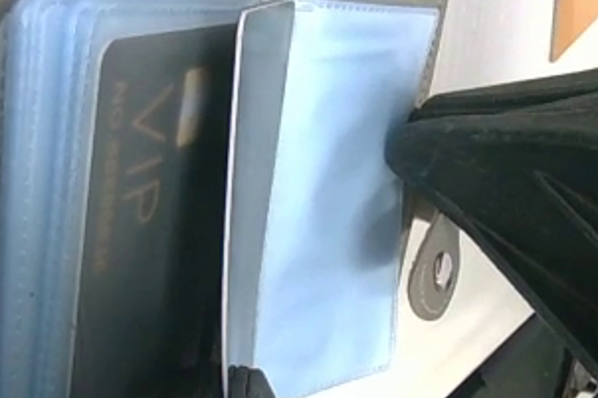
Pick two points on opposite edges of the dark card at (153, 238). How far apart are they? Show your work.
Actual size ≈ 6.1 cm
Edges: (140, 396), (171, 33)
Apparent size = √((171 - 140)² + (396 - 33)²) = 364 px
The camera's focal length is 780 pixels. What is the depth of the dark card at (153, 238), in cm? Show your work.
Depth = focal length × actual size / apparent size = 780 × 6.1 / 364 = 13.1 cm
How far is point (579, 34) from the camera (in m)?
0.276
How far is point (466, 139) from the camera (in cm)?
17.2
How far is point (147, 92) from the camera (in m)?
0.114
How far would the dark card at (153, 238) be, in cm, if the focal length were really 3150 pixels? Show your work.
Depth = focal length × actual size / apparent size = 3150 × 6.1 / 364 = 52.8 cm
